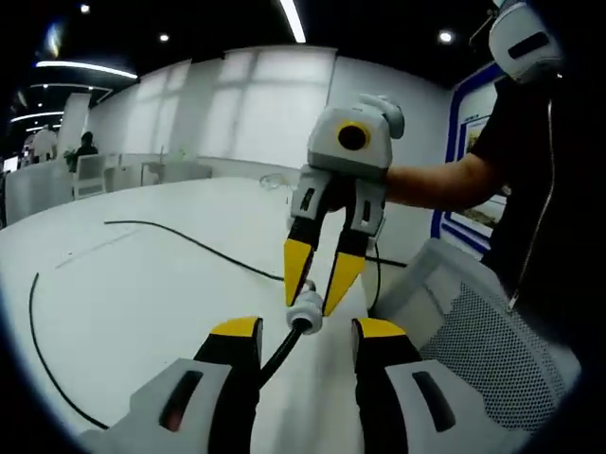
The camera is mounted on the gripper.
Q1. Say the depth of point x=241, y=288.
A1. Point x=241, y=288 is at a depth of 1.0 feet.

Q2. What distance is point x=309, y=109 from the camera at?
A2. The estimated depth of point x=309, y=109 from the camera is 7.0 feet.

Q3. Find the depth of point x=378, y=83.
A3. The distance between the camera and point x=378, y=83 comes out to 6.2 feet.

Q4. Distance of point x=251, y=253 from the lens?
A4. Point x=251, y=253 sits 1.5 feet from the camera.

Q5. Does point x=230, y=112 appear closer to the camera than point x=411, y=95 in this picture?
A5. No

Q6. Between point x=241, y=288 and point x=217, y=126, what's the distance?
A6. Taking depth into account, point x=241, y=288 and point x=217, y=126 are 9.0 feet apart.

